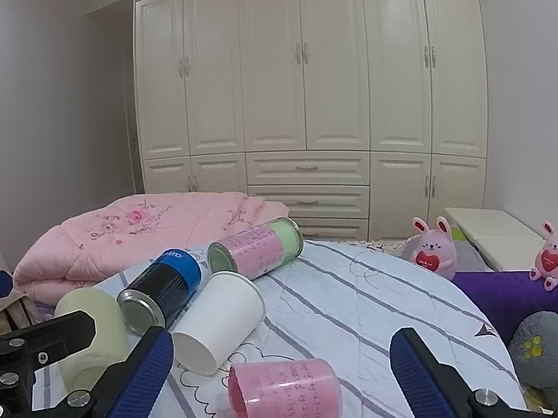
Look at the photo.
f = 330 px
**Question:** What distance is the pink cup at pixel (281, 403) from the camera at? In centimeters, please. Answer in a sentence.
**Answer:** The estimated depth of the pink cup at pixel (281, 403) from the camera is 19.4 centimeters.

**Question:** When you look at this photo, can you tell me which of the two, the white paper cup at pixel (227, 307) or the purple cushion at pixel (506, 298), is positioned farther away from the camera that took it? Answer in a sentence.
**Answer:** Depth comparison of the white paper cup at pixel (227, 307) and the purple cushion at pixel (506, 298): the farther is the purple cushion.

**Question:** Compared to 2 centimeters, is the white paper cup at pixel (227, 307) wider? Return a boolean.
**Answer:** true

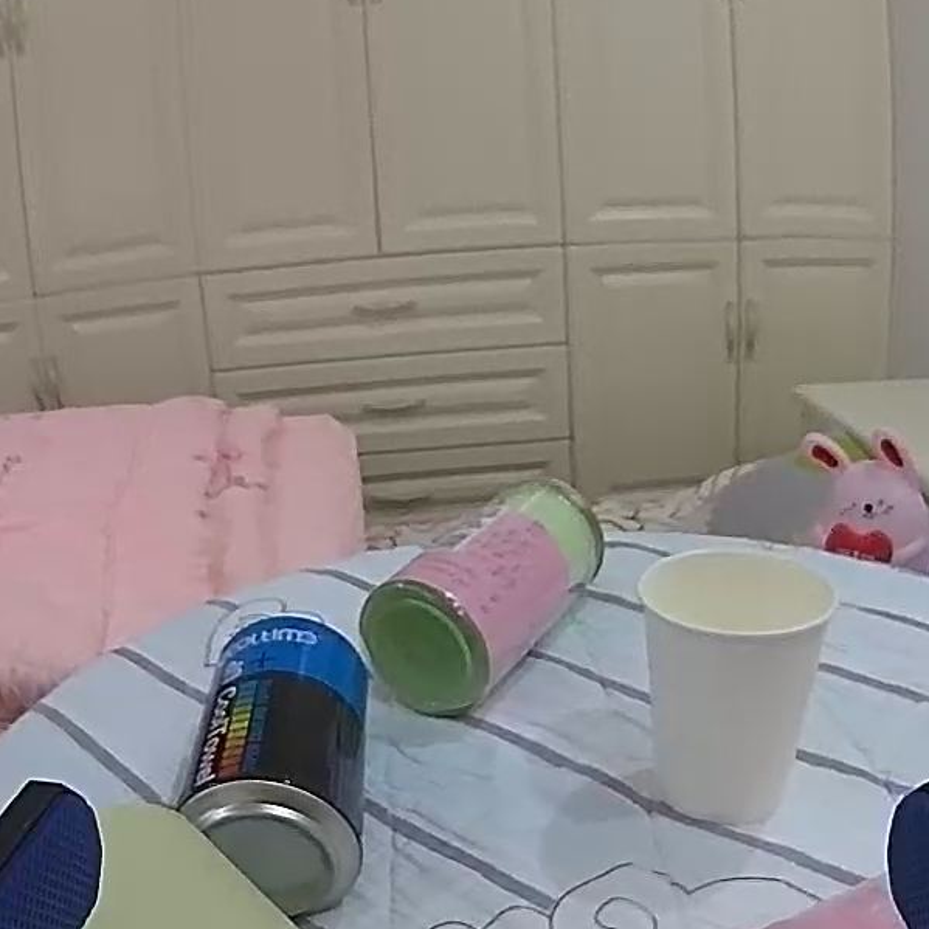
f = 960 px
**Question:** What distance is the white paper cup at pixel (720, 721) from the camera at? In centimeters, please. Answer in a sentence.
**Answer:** The estimated depth of the white paper cup at pixel (720, 721) from the camera is 32.0 centimeters.

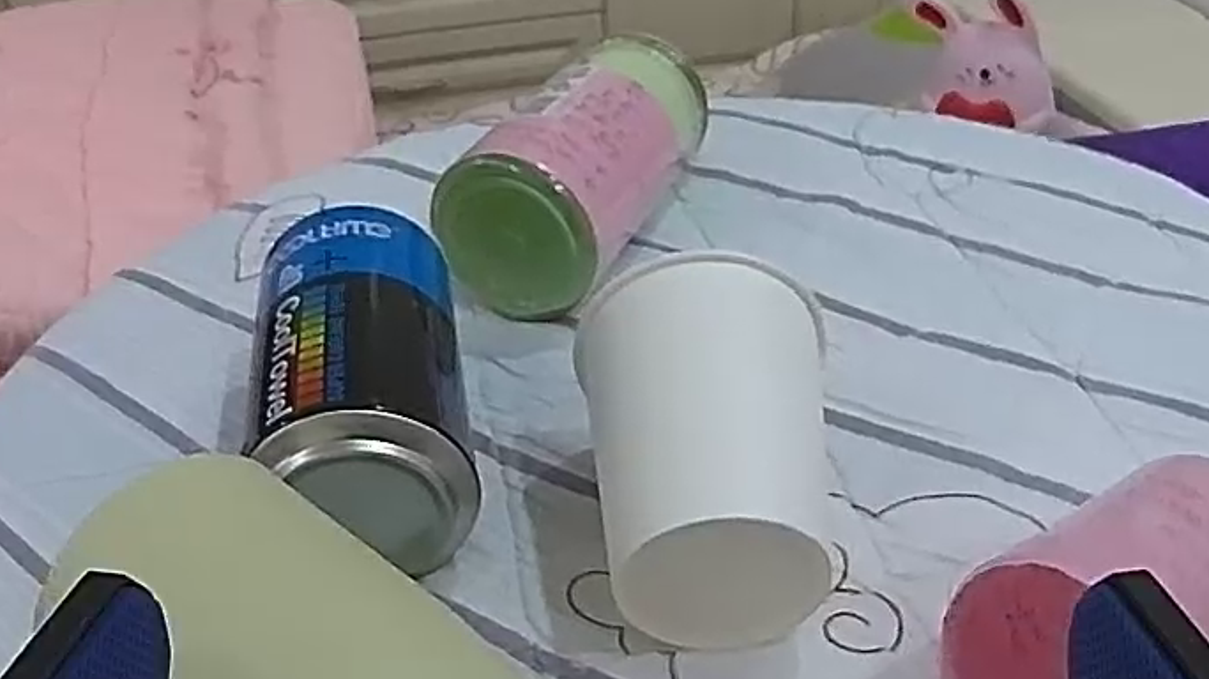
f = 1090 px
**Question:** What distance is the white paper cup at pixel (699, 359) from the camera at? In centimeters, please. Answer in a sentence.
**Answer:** The estimated depth of the white paper cup at pixel (699, 359) from the camera is 27.4 centimeters.

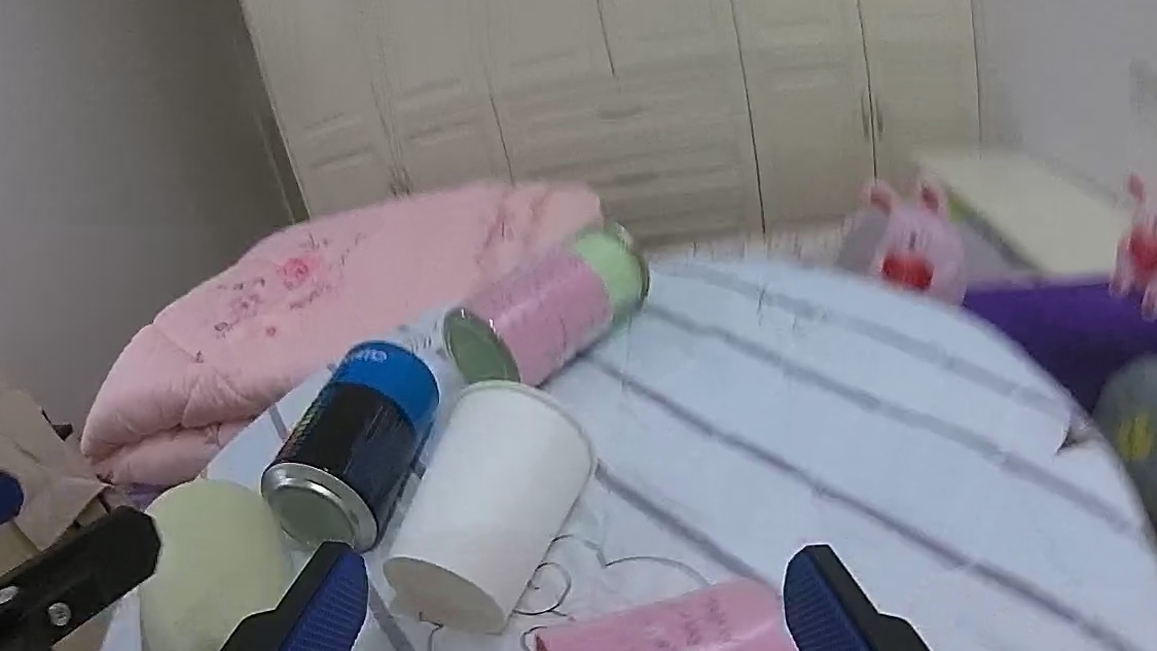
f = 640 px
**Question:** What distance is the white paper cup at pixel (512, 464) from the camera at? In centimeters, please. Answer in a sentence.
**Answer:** The estimated depth of the white paper cup at pixel (512, 464) from the camera is 25.1 centimeters.

